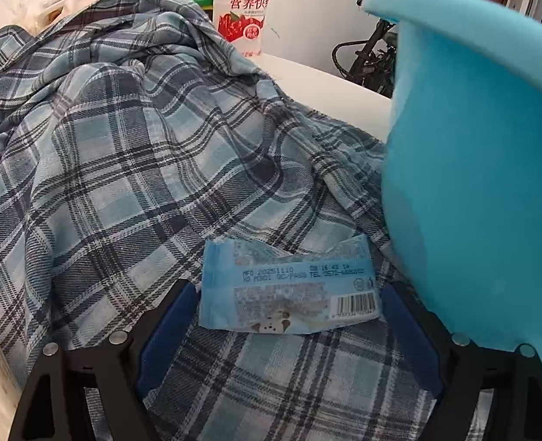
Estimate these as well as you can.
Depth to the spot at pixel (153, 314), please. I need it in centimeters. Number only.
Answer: 9
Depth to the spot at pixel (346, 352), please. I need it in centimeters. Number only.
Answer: 11
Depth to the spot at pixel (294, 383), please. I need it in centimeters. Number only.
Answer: 10
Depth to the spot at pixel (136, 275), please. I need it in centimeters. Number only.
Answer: 12
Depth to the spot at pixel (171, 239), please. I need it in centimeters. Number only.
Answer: 14
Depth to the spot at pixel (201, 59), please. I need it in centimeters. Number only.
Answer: 20
